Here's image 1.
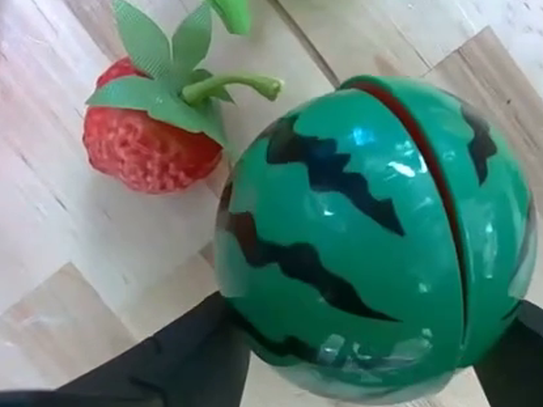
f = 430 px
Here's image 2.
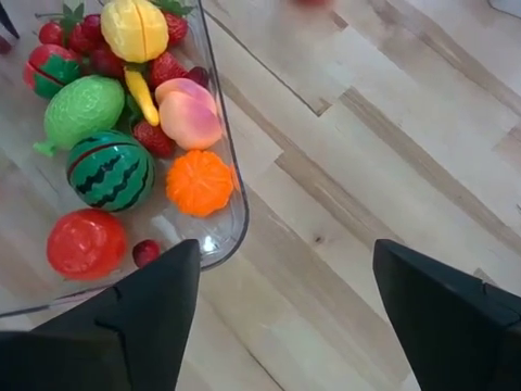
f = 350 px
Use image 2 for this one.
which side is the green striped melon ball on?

left

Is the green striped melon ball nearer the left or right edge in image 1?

right

